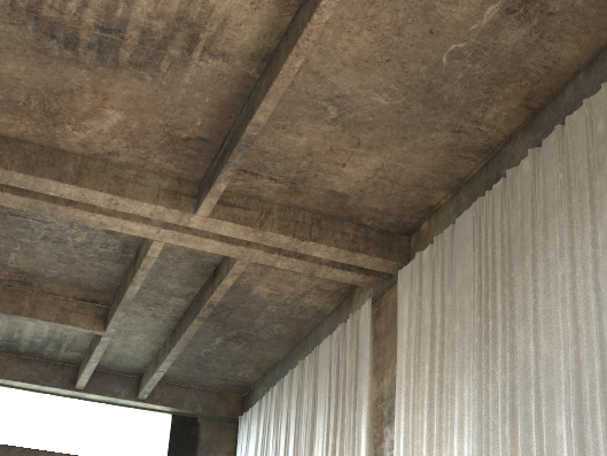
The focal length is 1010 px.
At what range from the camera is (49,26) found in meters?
12.7

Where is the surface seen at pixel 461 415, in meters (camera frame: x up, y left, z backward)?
(-2.49, -2.11, -13.19)

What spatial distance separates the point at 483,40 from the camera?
1235 centimetres

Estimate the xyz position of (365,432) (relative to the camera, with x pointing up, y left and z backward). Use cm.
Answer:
(-333, -101, -1619)

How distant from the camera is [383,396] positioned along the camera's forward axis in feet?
53.3

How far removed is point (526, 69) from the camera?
12758 mm

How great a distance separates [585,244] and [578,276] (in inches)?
14.7

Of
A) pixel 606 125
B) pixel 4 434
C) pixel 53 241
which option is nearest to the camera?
pixel 606 125

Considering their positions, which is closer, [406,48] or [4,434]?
[406,48]

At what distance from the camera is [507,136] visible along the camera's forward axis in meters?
14.1

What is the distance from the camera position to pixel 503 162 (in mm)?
14173

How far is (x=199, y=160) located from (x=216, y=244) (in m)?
1.70

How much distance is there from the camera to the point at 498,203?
13633 millimetres

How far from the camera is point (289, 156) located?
48.9 feet

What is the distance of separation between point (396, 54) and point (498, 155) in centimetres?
257

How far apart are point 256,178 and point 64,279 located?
217 inches

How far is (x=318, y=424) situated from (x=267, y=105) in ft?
25.0

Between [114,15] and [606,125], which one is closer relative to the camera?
[606,125]

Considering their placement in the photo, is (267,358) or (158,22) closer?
(158,22)

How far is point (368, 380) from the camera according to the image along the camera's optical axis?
654 inches

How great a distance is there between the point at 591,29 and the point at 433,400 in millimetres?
5493

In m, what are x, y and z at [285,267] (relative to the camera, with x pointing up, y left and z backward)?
(-0.66, 0.30, -16.86)

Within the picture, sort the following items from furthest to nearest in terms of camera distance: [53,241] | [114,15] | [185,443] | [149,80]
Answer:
[185,443] > [53,241] > [149,80] > [114,15]
